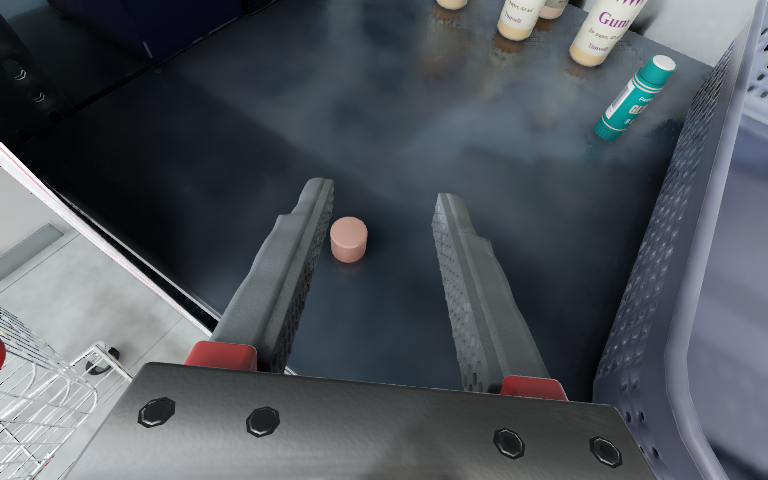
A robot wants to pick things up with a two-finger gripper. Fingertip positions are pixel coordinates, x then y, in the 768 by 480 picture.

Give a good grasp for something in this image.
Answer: [[313, 244], [382, 245]]

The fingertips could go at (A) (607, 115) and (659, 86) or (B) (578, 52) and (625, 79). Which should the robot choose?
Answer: A

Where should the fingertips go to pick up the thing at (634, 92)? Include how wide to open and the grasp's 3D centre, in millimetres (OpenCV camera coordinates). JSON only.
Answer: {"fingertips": [[608, 85], [660, 114]], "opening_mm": 42, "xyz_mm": [184, -104, 274]}

